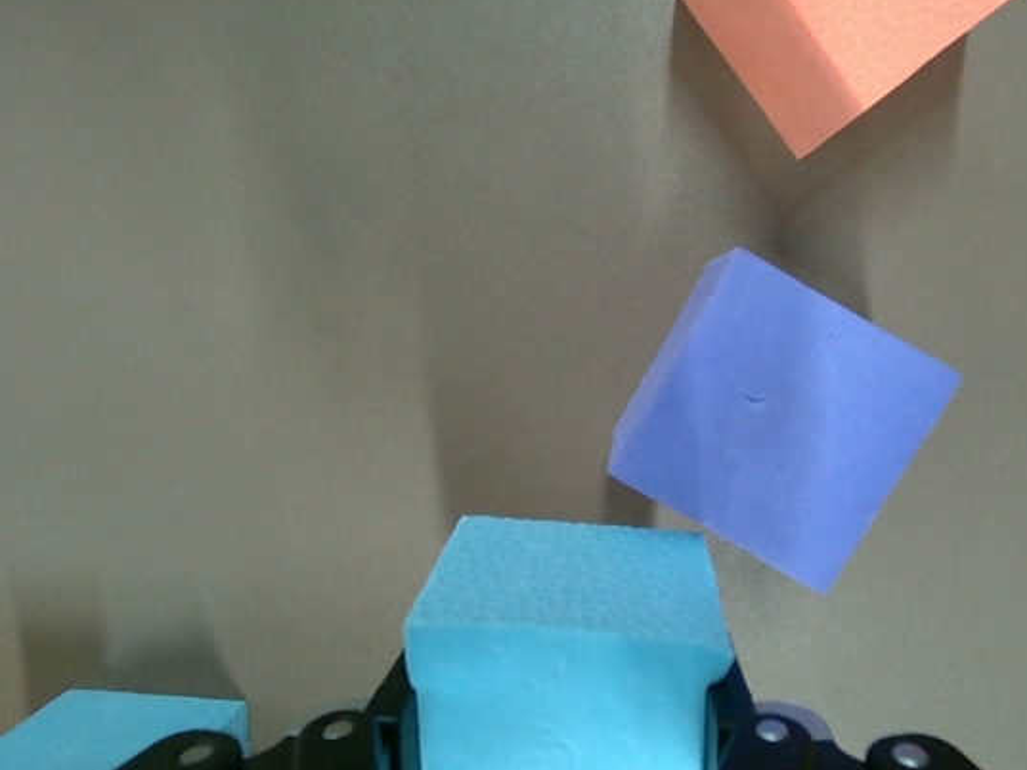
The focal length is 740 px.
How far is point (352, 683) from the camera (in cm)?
24.6
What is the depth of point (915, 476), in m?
0.233
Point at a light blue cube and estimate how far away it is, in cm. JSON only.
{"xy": [565, 690], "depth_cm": 13.1}
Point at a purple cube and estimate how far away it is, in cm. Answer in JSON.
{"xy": [785, 421], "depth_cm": 17.0}
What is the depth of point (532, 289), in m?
0.225
